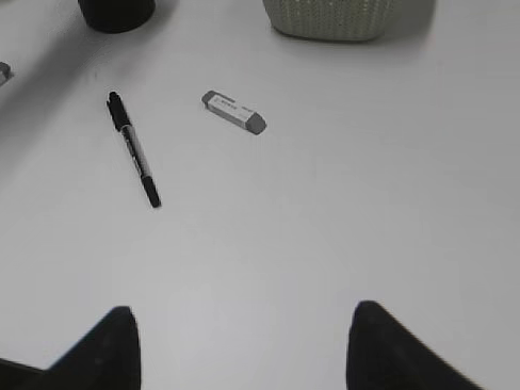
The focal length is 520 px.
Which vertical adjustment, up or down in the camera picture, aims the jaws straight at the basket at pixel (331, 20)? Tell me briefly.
Up, in the image.
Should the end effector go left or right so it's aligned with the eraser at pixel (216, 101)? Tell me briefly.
Left!
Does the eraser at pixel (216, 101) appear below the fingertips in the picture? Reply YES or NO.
NO.
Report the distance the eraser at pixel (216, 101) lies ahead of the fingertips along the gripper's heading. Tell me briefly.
14.9 inches in the pointing direction.
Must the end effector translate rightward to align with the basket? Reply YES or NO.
YES
